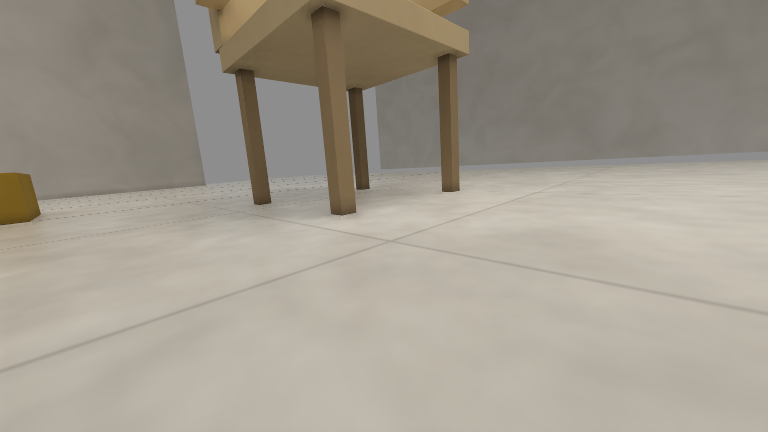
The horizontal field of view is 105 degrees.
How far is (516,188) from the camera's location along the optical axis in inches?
38.00

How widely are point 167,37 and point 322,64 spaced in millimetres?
3305

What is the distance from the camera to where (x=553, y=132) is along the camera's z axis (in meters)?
3.24

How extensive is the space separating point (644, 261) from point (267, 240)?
0.48 meters

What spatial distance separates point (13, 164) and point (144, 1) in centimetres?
176.9

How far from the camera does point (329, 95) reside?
625 millimetres

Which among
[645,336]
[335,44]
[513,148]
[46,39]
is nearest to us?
[645,336]

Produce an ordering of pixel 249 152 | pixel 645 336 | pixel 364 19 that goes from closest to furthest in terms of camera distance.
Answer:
1. pixel 645 336
2. pixel 364 19
3. pixel 249 152

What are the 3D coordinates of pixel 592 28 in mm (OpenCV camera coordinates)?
(2014, -1811, 2854)

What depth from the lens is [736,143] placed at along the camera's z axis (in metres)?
2.35

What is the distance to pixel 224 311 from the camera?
0.24 m

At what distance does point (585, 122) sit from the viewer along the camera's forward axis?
3021mm

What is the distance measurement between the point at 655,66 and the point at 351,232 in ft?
11.44

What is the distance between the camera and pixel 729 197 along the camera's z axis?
1.887 feet

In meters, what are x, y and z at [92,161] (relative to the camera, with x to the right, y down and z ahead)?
(-2.538, -0.475, 2.573)

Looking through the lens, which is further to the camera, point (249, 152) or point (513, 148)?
point (513, 148)

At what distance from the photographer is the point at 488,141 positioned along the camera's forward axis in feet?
12.37

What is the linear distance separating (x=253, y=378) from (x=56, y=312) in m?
0.24

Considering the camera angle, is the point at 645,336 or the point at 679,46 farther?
the point at 679,46

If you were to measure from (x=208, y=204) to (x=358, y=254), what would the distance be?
994 mm

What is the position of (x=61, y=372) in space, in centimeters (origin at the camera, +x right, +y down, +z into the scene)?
(-19.5, 9.5, 17.9)

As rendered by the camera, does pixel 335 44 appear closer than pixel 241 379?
No

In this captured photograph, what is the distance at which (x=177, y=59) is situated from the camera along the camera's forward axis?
2938 mm
